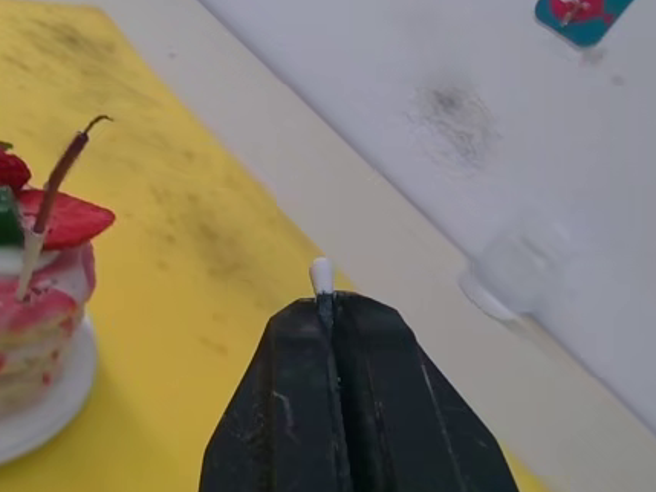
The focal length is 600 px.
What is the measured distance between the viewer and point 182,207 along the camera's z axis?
0.410 meters

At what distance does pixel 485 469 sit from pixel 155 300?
0.286 m

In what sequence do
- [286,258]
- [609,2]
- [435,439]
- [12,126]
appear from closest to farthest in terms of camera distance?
1. [435,439]
2. [12,126]
3. [286,258]
4. [609,2]

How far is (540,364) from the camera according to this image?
0.601 metres

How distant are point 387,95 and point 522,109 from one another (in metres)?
0.161

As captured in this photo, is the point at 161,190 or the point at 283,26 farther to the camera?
the point at 283,26

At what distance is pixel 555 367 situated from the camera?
0.615 m

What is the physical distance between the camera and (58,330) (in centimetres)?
20.6

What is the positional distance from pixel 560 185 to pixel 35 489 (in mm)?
589

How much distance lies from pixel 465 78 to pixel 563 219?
191mm

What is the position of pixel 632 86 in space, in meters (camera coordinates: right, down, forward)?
(0.300, -0.158, 0.611)

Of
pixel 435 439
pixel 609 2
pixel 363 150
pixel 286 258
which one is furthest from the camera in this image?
pixel 363 150

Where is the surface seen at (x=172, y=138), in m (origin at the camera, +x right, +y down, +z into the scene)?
(-0.127, -0.087, 0.474)

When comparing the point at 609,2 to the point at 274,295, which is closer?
the point at 274,295

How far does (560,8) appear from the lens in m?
0.632

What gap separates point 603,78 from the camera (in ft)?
2.043

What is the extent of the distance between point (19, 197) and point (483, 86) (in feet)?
1.907

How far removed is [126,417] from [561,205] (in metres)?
0.536

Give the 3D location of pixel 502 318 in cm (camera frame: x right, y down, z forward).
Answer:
(17.7, 7.5, 62.3)

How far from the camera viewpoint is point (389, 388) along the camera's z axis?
7.0 centimetres

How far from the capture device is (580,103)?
0.635 meters

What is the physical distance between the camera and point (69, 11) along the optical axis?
542 mm

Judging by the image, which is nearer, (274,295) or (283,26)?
(274,295)
